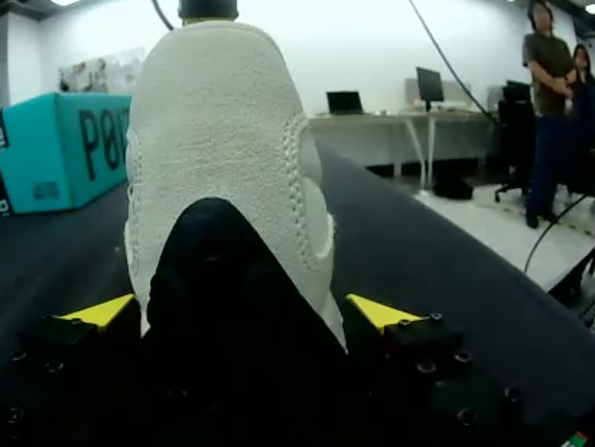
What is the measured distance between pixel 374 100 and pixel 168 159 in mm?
3435

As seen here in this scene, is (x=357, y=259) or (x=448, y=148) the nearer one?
(x=357, y=259)

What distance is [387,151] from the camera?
11.050 ft

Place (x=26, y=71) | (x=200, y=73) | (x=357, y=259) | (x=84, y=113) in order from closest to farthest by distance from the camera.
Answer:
1. (x=200, y=73)
2. (x=357, y=259)
3. (x=84, y=113)
4. (x=26, y=71)

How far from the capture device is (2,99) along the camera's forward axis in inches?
73.76

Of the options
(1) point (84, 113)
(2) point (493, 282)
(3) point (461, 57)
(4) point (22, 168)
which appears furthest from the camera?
(3) point (461, 57)

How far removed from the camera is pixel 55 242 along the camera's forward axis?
0.742 ft

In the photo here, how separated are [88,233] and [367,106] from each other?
329.3cm

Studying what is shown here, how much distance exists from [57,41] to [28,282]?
13.305 feet

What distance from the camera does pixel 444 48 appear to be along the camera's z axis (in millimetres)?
2996

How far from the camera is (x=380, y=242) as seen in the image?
22.0 cm

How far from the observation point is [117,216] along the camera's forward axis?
295 mm

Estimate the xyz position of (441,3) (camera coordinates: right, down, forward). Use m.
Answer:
(1.971, -2.613, 2.792)

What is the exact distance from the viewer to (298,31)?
2758 millimetres

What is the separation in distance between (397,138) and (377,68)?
0.819m

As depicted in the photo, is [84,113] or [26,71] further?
[26,71]

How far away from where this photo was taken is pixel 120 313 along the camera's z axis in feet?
0.274

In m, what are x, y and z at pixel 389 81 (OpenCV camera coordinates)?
(1.086, -1.533, 3.060)

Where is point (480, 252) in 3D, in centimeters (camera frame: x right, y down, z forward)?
(13.3, 2.4, 19.1)

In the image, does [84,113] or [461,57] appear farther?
[461,57]

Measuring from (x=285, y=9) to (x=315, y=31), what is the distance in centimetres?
40.4

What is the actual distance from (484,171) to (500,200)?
120.6 centimetres

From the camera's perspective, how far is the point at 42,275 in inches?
6.59
